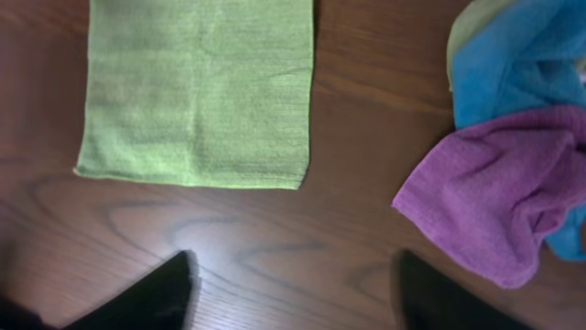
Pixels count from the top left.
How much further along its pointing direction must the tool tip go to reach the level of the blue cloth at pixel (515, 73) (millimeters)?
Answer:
about 242 mm
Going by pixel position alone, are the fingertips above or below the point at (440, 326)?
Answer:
above
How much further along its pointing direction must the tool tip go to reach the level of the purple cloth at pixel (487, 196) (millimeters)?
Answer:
about 183 mm
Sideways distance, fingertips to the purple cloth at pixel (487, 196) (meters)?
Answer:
0.196 m right
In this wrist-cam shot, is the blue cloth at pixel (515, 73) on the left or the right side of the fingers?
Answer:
right
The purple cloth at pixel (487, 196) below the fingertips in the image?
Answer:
no
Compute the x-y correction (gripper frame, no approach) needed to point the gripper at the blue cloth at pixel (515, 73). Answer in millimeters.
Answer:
230 mm right, 30 mm up
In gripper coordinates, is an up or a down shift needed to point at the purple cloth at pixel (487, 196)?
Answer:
down
